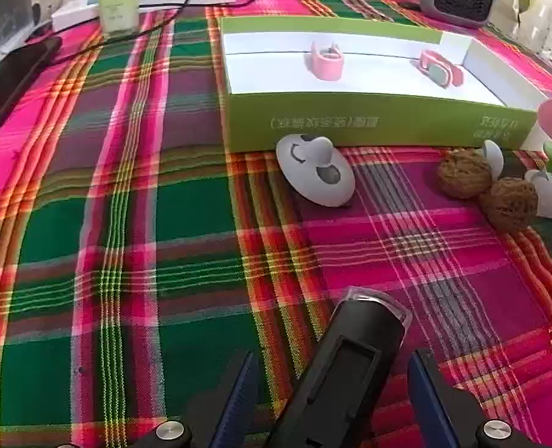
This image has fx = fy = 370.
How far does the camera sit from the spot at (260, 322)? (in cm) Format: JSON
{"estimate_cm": 13.6}
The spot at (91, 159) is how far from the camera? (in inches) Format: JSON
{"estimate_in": 7.9}
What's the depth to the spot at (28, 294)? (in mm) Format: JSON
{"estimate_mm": 140}
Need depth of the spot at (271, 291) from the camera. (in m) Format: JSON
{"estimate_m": 0.145}
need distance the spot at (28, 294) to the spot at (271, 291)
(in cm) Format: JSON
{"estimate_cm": 11.1}
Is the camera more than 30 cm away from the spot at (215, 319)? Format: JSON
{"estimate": false}
